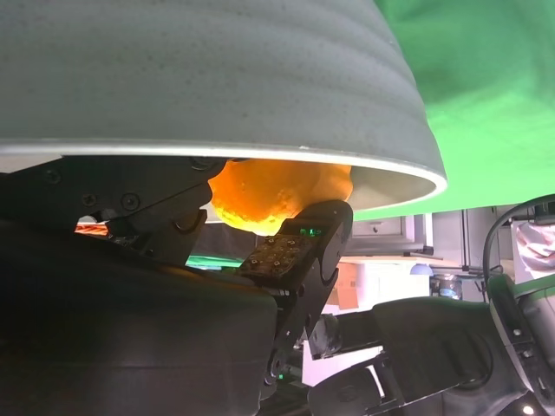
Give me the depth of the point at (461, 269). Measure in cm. 221.5
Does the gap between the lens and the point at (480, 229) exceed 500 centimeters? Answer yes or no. No.
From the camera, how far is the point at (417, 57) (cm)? 19.7
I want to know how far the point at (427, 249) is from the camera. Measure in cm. 194.9
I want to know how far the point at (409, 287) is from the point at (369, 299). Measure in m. 0.309
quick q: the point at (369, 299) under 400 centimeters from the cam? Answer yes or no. Yes.
